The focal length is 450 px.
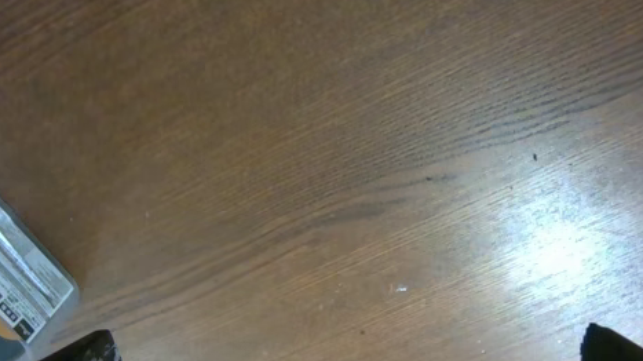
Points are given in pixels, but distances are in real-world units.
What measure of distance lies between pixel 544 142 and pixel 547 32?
0.217ft

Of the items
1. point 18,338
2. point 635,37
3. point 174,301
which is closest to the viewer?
point 18,338

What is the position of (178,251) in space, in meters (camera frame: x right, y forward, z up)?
(-0.093, 0.293, -0.047)

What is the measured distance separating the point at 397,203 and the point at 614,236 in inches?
6.18

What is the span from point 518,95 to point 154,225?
0.240m

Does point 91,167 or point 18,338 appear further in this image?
point 91,167

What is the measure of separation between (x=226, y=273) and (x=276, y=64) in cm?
14.1

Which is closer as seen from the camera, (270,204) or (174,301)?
(270,204)

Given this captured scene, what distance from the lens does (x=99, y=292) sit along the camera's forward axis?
301 mm

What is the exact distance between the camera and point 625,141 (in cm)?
27.9

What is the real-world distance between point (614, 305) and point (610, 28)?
0.198 metres

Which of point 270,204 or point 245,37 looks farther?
point 270,204

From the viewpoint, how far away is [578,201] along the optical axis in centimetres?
29.2

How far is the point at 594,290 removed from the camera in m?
0.315

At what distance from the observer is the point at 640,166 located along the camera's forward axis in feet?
0.935

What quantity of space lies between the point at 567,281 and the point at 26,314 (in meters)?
0.344

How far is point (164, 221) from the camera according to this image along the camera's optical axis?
28.6 cm

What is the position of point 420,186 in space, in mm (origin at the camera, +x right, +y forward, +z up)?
(64, 285, -4)

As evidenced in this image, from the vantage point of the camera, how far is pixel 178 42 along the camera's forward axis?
0.252 m

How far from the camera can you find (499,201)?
0.290 metres

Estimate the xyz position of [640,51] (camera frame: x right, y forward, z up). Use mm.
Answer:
(191, 261, 77)

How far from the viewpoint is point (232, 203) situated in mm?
284

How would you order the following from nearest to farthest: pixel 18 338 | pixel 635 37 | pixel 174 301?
1. pixel 18 338
2. pixel 635 37
3. pixel 174 301
